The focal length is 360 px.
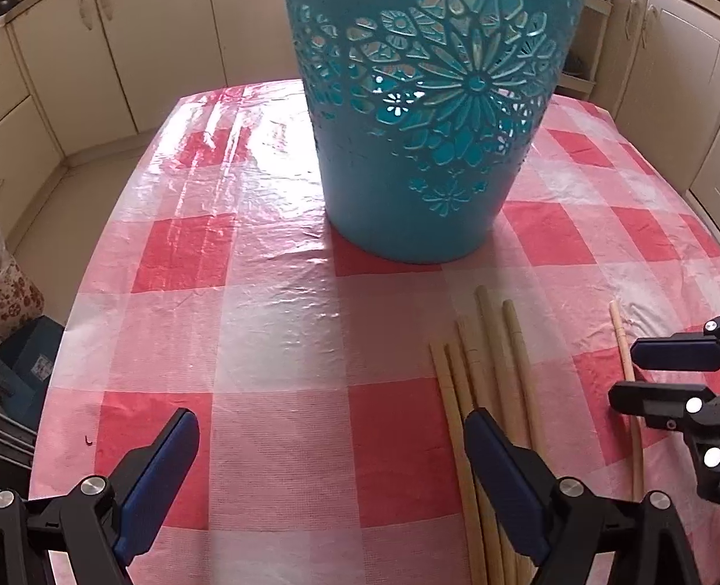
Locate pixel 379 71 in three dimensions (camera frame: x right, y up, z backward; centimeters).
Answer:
(0.8, 7.4, -10.4)

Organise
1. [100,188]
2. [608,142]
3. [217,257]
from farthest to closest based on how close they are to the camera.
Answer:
[100,188] > [608,142] > [217,257]

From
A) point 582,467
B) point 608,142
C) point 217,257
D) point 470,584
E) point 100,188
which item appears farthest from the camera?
point 100,188

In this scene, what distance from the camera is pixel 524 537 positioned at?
6.3 centimetres

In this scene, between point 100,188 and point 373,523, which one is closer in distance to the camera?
point 373,523

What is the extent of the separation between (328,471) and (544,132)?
13.38 inches

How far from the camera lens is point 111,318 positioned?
15.1cm

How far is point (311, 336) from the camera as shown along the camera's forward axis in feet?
0.506

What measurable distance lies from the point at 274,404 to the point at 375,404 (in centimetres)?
4.0

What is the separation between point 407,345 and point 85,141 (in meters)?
1.468

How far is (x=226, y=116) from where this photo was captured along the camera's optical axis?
0.912ft

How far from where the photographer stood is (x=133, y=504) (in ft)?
0.192

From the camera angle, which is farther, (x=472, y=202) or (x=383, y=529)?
(x=472, y=202)

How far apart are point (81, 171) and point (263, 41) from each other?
856 millimetres

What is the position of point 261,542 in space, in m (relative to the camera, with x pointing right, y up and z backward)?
(-0.033, -0.088, -0.100)

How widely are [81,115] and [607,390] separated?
1515 mm

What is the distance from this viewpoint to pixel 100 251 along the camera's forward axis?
0.174 m

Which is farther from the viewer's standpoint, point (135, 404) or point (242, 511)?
point (135, 404)

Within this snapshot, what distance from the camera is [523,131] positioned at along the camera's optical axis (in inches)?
4.86

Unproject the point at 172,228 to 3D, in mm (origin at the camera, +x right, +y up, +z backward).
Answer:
(-111, 40, -192)

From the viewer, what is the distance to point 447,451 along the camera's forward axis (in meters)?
0.125

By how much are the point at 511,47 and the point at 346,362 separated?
136 mm

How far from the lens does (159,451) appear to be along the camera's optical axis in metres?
0.079
